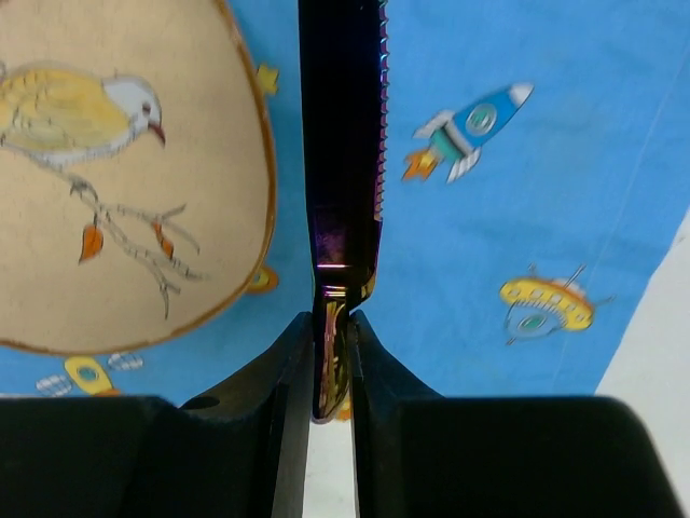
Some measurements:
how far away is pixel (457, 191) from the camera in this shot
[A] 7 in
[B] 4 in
[A] 7 in

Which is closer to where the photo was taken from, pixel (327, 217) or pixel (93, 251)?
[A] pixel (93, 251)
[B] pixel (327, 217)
[B] pixel (327, 217)

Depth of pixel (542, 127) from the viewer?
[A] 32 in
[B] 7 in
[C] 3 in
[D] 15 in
[B] 7 in

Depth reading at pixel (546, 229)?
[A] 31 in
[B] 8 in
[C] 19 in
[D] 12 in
[B] 8 in

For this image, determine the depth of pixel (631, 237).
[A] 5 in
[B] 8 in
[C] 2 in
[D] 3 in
[B] 8 in

